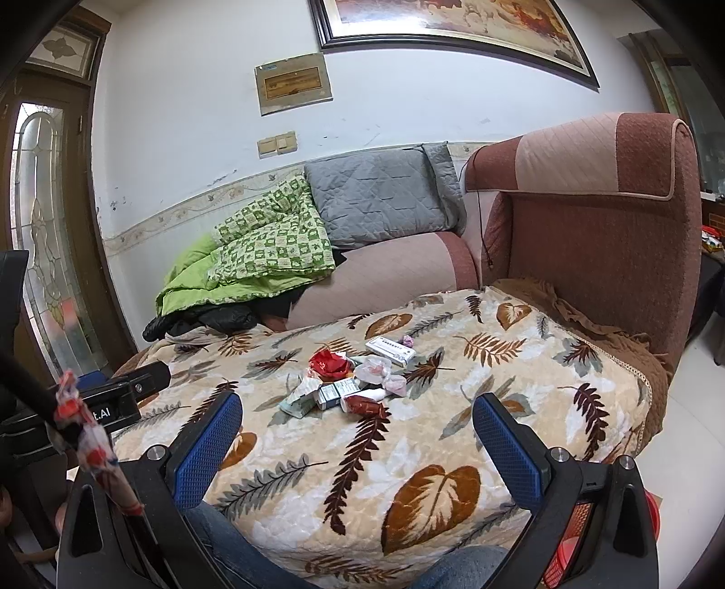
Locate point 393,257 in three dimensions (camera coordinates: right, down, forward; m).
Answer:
(0.120, -0.188, 0.919)

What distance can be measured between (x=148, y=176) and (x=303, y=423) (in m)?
1.332

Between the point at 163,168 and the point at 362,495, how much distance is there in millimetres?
1425

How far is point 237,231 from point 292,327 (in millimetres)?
443

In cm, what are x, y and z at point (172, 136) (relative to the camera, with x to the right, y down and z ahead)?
(-85.8, -82.0, 87.7)

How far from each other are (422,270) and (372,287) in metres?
0.176

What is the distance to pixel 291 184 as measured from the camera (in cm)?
94.1

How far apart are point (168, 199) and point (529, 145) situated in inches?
55.72

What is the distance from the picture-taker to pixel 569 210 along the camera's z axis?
21.32 inches

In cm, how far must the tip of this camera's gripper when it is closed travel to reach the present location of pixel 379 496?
25.2

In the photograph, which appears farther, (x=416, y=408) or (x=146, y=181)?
(x=146, y=181)

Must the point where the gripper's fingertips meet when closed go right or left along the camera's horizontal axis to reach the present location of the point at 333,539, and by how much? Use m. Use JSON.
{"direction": "left", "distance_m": 0.031}

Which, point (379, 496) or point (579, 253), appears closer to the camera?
point (379, 496)

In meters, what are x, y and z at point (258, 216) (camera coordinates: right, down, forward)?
(-0.377, -0.368, 0.970)

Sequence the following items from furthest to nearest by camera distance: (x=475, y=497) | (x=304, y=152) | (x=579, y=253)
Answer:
(x=304, y=152) > (x=579, y=253) > (x=475, y=497)

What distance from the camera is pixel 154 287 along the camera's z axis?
1096 millimetres

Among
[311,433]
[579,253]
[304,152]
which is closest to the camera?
[311,433]

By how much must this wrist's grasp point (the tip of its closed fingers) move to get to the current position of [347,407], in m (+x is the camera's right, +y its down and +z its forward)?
(-0.017, 0.109, 0.287)

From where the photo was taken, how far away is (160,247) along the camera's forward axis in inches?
41.07

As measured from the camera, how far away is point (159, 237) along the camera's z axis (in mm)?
1029

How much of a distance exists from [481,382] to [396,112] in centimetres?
113.4

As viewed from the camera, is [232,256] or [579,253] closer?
[579,253]

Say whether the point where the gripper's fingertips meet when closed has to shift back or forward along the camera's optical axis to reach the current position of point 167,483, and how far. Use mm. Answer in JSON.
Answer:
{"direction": "back", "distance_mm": 71}

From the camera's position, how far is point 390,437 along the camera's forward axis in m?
0.367

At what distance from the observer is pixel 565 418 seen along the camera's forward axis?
0.974ft

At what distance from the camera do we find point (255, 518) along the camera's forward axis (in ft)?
0.905

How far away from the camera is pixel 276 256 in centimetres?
87.1
